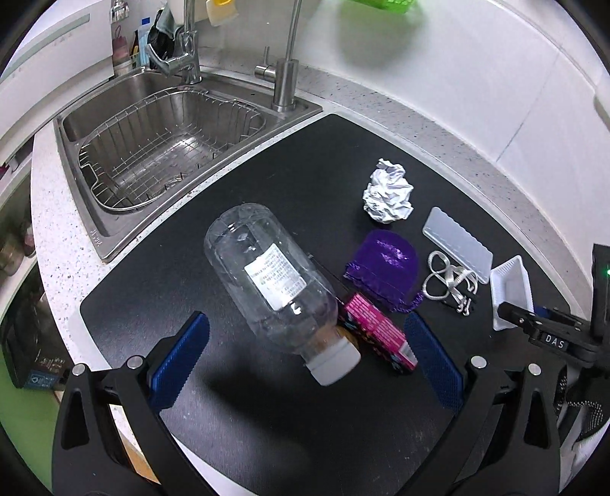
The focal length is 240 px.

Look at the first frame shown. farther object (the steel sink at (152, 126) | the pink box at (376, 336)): steel sink
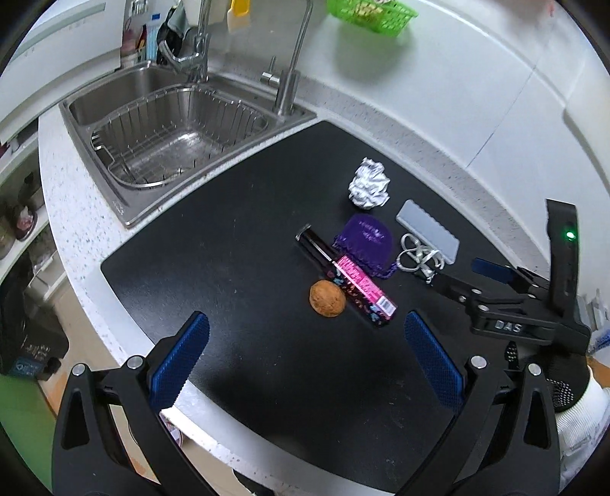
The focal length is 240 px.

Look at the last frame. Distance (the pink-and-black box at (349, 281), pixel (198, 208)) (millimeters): 178
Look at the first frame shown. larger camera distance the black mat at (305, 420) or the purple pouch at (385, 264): purple pouch
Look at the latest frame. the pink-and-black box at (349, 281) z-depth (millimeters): 213
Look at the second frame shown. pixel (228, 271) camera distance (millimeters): 211
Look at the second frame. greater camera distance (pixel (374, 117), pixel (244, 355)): pixel (374, 117)
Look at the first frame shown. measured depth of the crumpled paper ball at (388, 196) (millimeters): 209
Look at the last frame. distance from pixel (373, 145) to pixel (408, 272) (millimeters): 274
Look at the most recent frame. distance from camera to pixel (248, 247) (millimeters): 230
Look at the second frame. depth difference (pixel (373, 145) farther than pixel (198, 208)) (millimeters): 174
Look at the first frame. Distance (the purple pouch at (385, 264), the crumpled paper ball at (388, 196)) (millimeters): 64
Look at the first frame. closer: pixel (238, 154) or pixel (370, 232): pixel (370, 232)
